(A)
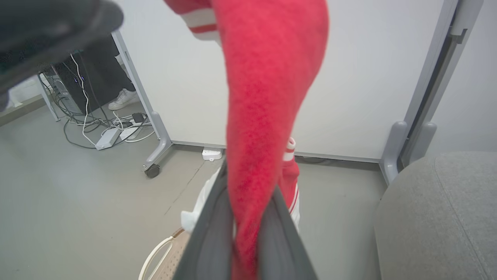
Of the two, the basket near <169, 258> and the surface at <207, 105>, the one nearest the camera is the basket near <169, 258>.
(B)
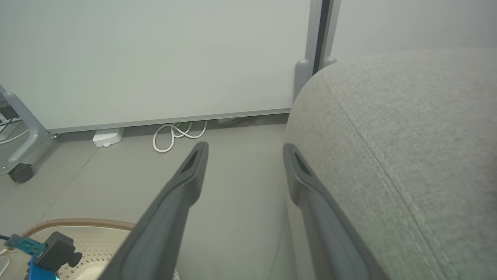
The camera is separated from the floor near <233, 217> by 462 mm.
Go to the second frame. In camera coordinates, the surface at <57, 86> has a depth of 572 mm.
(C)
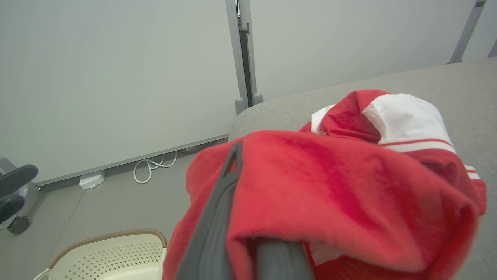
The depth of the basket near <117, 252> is 487 mm.
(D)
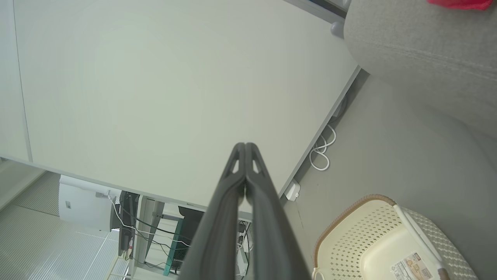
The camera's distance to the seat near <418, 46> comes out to 202 mm.
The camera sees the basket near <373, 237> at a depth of 490 mm.
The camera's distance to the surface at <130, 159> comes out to 838 mm.
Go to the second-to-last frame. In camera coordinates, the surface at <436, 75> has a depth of 467 mm.
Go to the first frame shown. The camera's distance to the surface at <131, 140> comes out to 1160 mm.
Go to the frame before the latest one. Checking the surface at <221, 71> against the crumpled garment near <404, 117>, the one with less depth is the crumpled garment near <404, 117>.
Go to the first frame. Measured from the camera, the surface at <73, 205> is 784 mm away.
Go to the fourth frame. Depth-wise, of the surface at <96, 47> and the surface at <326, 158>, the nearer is the surface at <96, 47>.
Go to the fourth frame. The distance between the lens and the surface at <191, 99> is 719 mm.
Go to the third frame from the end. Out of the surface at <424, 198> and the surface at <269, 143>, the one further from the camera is the surface at <269, 143>.
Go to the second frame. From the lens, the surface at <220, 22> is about 477 mm away.
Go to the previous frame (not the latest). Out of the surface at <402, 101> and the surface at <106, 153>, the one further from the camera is the surface at <106, 153>.
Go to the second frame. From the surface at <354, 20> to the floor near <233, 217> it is 592 mm.
